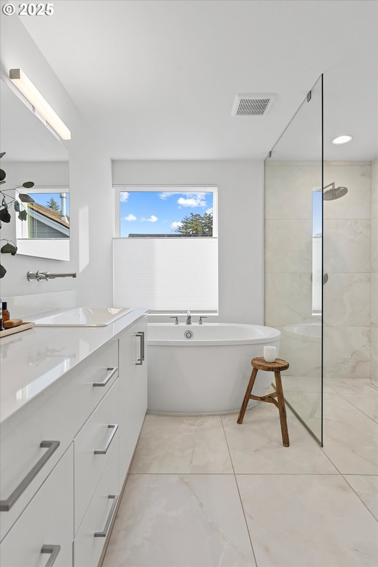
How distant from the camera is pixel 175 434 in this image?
7.80 ft

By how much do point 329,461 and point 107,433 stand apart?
1468 mm

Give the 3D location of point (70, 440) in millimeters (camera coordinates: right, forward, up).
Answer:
(-291, 843, -387)

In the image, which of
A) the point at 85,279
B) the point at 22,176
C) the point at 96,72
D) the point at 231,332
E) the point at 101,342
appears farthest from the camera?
the point at 231,332

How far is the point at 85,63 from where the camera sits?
2035 millimetres

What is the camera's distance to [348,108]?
2.69m

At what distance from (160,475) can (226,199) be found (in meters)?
2.81

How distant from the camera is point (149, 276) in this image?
3867 millimetres

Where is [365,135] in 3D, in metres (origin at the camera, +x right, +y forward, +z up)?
(1.61, 3.13, 1.35)

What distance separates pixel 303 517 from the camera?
1549 millimetres

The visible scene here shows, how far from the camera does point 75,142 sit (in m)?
2.53

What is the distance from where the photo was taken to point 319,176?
2266mm

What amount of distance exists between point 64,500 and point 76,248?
2026 millimetres

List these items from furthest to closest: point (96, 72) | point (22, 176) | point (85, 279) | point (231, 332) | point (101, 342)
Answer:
1. point (231, 332)
2. point (85, 279)
3. point (96, 72)
4. point (22, 176)
5. point (101, 342)

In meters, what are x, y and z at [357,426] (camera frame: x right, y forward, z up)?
(1.24, 2.53, -1.05)

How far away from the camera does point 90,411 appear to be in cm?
100

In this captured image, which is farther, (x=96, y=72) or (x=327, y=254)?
(x=327, y=254)

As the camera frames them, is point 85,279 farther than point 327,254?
No

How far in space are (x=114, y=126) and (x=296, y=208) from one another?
166 cm

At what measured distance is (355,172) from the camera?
12.3 ft

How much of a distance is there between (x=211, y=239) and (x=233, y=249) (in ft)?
0.90

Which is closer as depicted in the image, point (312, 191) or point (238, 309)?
point (312, 191)

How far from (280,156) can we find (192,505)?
2.84 m
